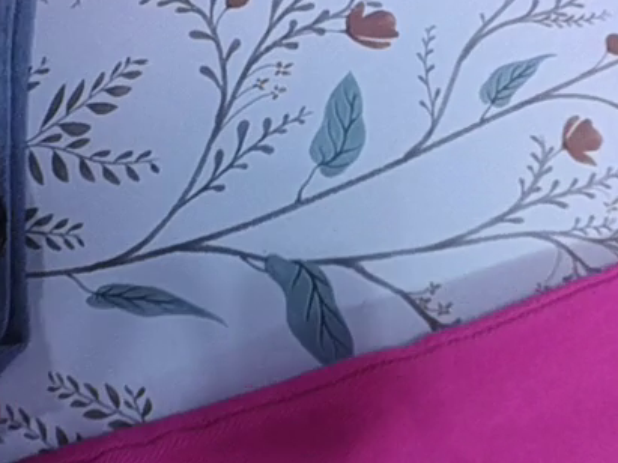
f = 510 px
Input: Judge whether the surface at <124, 248> lies more than 0.24 m away from the camera.
Output: no
Input: Depth reading at the surface at <499, 108>? Measure in m. A rough figure will do.
Output: about 0.14 m
Input: What's the range from the camera to the surface at <530, 418>? Measure in m. A rough figure will do.
Output: about 0.13 m
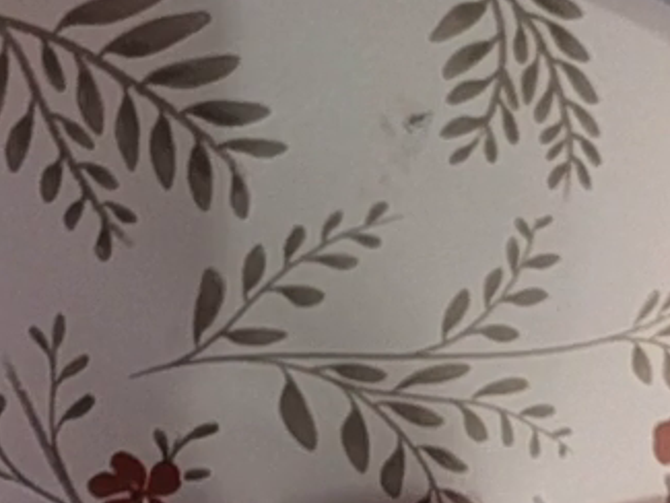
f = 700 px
Input: Judge whether the surface at <537, 69> lies more than 0.2 m away from the camera.
Output: no
Input: Depth reading at the surface at <225, 85>? Measure in m. A rough figure will do.
Output: about 0.08 m
Input: What's the range from the camera to the surface at <330, 479>? Measure in m. A rough figure will do.
Output: about 0.10 m
